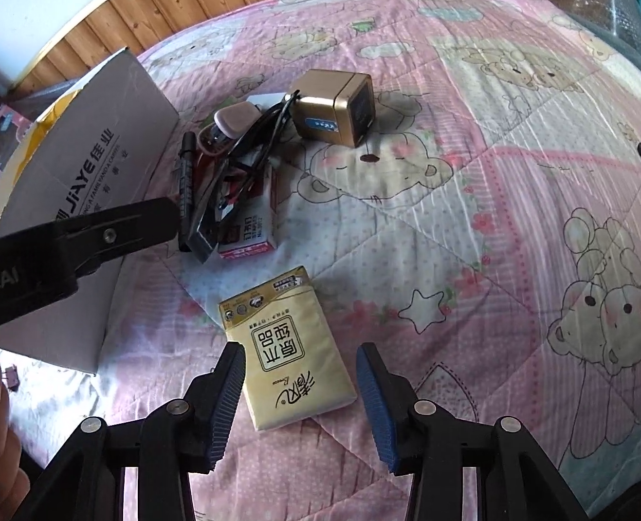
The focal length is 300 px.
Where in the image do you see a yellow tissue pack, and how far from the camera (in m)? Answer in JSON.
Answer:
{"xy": [287, 347], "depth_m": 0.142}

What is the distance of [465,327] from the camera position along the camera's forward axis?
0.15 meters

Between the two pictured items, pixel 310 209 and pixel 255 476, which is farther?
pixel 310 209

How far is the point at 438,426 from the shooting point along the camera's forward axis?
67 millimetres

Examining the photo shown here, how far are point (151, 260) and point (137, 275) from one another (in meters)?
0.02

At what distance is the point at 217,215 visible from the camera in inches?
7.69

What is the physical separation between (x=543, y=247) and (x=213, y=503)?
0.857 ft

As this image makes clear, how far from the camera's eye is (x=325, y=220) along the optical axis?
197 mm

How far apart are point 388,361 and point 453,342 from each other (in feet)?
0.12

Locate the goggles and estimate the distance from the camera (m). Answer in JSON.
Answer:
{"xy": [243, 159], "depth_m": 0.207}

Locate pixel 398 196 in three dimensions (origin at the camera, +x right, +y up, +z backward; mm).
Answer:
(52, 43, -192)

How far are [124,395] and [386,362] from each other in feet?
0.61

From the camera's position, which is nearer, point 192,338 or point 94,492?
point 94,492

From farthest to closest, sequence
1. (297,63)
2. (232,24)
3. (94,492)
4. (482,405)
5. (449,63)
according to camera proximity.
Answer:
1. (232,24)
2. (297,63)
3. (449,63)
4. (482,405)
5. (94,492)

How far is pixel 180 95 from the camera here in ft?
1.13

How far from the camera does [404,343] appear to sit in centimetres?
15.3

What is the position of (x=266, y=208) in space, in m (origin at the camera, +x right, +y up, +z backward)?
(-0.036, 0.035, -0.195)

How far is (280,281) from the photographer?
157 mm

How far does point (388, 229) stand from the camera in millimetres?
184
